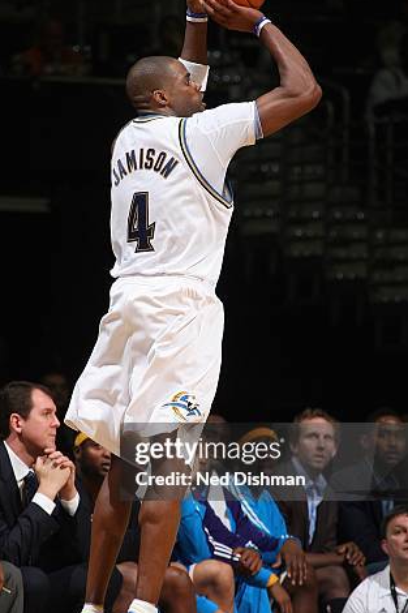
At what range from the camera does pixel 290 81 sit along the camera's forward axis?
38.8ft

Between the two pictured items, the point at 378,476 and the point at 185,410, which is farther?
the point at 378,476

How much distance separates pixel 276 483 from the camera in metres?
15.8

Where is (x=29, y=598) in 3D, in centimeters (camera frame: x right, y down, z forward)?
(-87, 146, 1440)

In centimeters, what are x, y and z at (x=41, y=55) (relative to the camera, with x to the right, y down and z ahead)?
(-137, -211, 2426)

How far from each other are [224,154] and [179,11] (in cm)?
1492

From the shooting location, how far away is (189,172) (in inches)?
472

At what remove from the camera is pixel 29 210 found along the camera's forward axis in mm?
25714

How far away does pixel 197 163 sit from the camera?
11959mm

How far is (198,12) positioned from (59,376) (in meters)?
7.44

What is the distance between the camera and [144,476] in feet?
39.1

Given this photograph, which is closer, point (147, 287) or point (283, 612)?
point (147, 287)

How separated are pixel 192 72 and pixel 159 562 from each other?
233cm

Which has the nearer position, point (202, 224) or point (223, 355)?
point (202, 224)

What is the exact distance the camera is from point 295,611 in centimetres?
1615

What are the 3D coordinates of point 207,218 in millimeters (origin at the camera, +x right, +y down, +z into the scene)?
(16, -368, 12057)

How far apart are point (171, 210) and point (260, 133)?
0.49 m

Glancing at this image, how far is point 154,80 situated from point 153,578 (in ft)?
7.09

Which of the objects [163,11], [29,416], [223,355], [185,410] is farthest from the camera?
[163,11]

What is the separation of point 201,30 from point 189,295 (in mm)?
1468

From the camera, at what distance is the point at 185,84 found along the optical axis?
12.4m

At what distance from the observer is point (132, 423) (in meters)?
11.8

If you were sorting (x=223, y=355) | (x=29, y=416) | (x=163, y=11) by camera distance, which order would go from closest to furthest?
(x=29, y=416) → (x=223, y=355) → (x=163, y=11)
